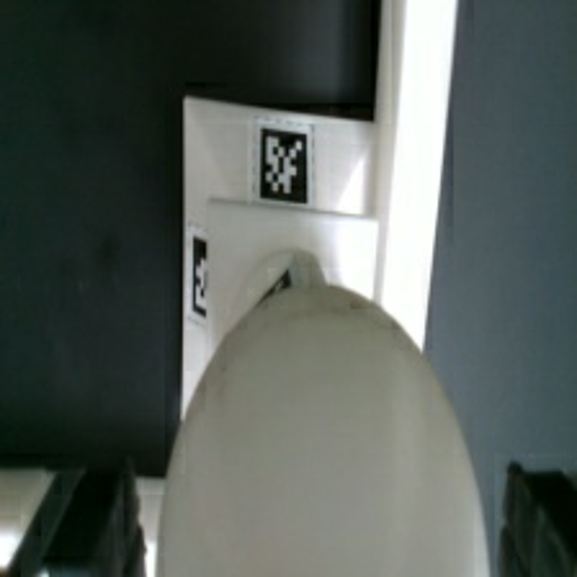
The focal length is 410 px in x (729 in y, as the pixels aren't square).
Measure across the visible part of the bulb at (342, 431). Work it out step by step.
Real size ≈ 4.8 cm
Opposite edges: (181, 431), (459, 431)
Size in the image = 459 - 181 = 278 px
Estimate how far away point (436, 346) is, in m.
0.210
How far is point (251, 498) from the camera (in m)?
0.063
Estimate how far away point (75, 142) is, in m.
0.176
